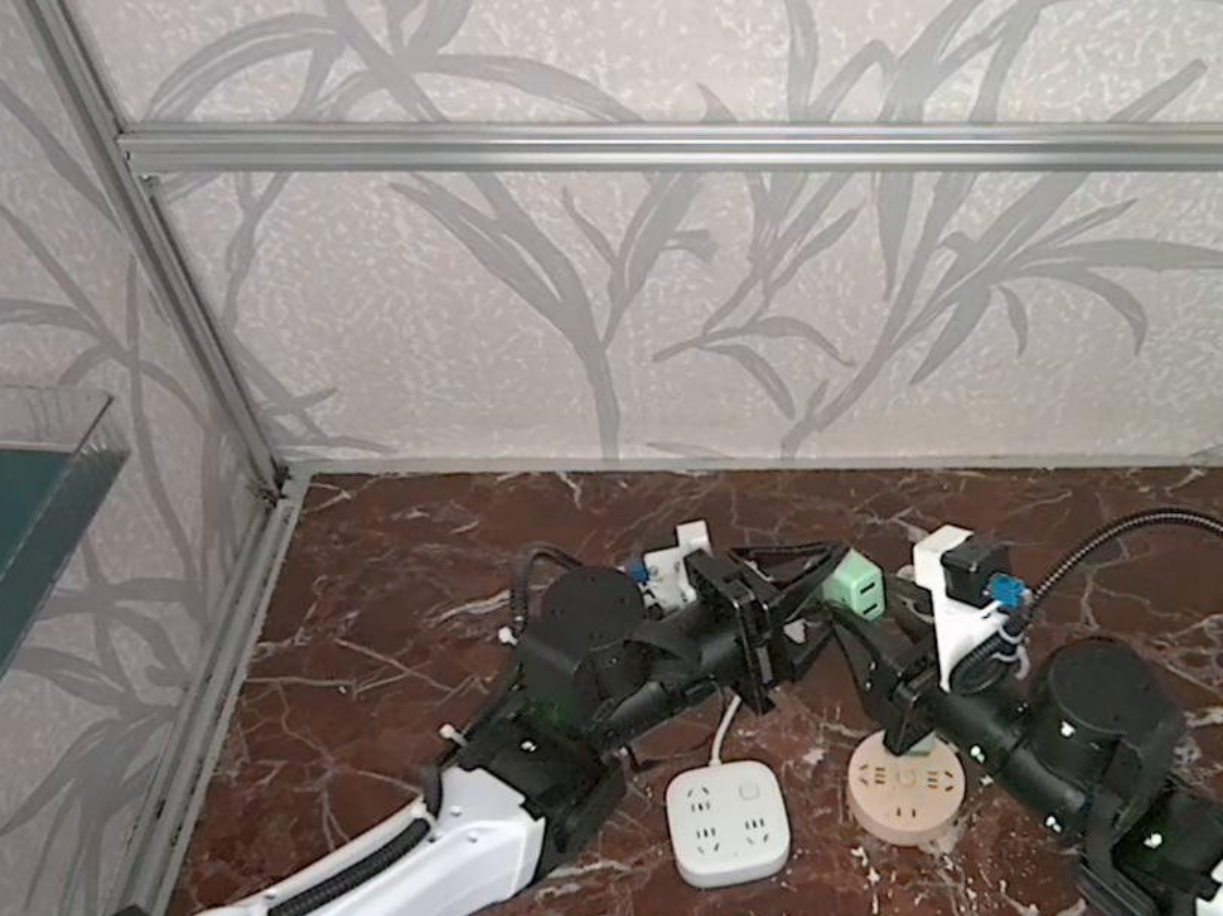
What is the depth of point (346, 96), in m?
0.954
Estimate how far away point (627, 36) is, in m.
0.914
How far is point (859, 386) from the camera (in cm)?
121.3
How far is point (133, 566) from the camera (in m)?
1.034
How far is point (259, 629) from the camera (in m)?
1.102
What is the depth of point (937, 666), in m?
0.647
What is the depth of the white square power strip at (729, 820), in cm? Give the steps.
Endpoints: (718, 761), (740, 880)
True size ≈ 10.4 cm
Size in the image = √((740 - 718)² + (880 - 761)²) = 121 px
Focal length ≈ 1100 px
Distance = focal length × true size / size in the image = 1100 × 10.4 / 121 = 94.5 cm
